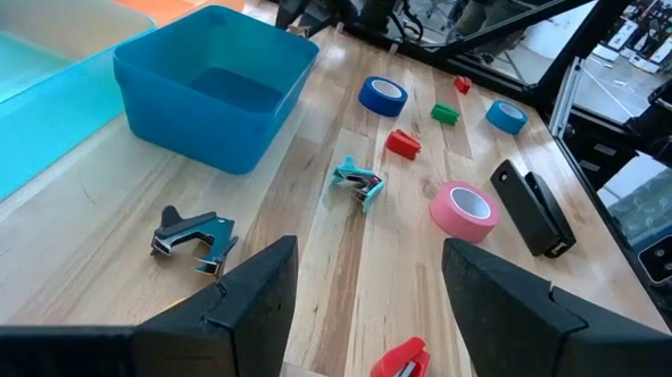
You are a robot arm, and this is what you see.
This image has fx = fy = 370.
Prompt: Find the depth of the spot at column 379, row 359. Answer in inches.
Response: ~9.1 inches

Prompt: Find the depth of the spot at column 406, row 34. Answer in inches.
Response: ~28.0 inches

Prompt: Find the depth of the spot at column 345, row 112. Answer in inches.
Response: ~18.2 inches

